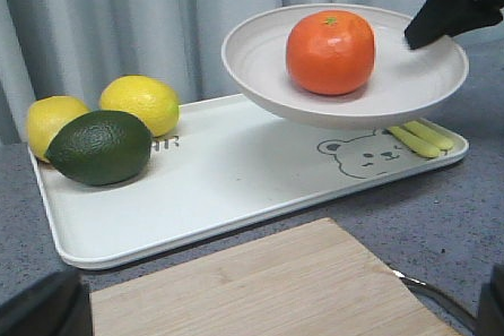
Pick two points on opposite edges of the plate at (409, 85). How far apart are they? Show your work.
True size ≈ 19.0 cm
Opposite edges: (225, 66), (468, 66)
Size in pixels = 468 − 225 = 243 px
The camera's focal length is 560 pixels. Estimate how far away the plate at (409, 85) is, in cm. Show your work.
Distance from the camera = focal length × true size ÷ size in pixels = 560 × 19.0 ÷ 243 = 43.8 cm
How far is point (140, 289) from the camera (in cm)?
34.2
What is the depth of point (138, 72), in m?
0.646
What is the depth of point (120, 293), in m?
0.338
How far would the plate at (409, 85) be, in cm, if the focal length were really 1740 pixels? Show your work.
Distance from the camera = focal length × true size ÷ size in pixels = 1740 × 19.0 ÷ 243 = 136.0 cm
